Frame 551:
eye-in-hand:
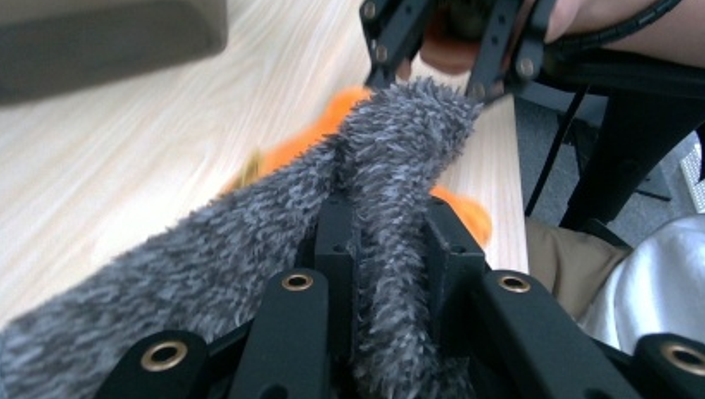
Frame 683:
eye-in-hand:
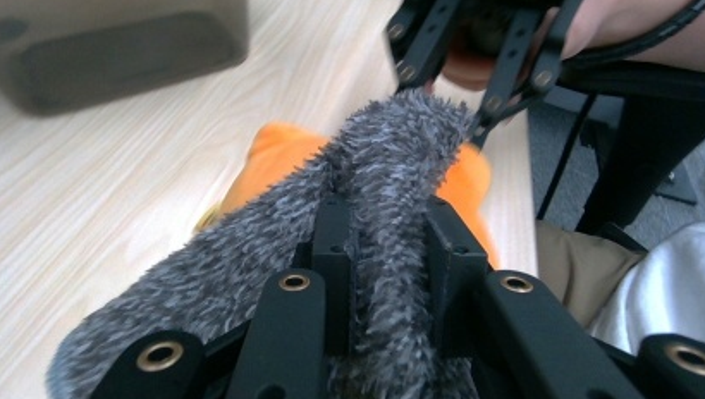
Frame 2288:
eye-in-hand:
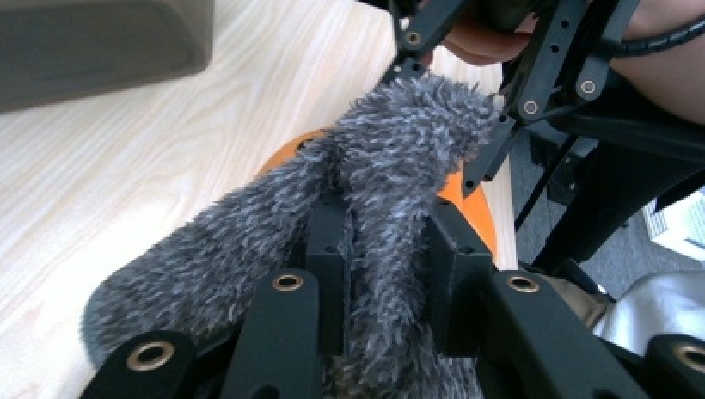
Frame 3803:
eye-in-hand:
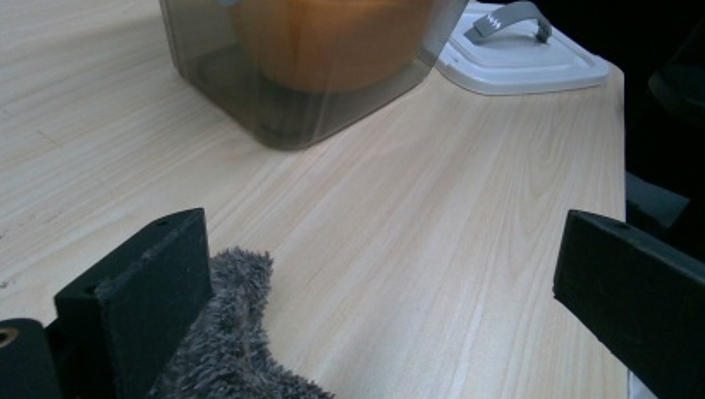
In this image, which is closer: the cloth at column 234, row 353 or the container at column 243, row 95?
The cloth
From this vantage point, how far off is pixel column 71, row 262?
Approximately 16.3 centimeters
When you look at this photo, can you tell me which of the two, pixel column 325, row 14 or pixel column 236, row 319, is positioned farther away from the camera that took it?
Pixel column 325, row 14
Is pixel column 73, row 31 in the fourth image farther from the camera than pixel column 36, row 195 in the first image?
Yes
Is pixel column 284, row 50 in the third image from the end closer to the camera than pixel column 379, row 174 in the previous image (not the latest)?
No
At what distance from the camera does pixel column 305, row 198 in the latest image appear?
Approximately 21.9 centimeters
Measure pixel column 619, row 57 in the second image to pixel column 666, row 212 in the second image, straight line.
Approximately 117.0 centimeters
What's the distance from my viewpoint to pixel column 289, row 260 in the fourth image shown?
Approximately 19.0 centimeters
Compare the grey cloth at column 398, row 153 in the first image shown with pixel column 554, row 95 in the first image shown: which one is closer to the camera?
The grey cloth at column 398, row 153 in the first image shown
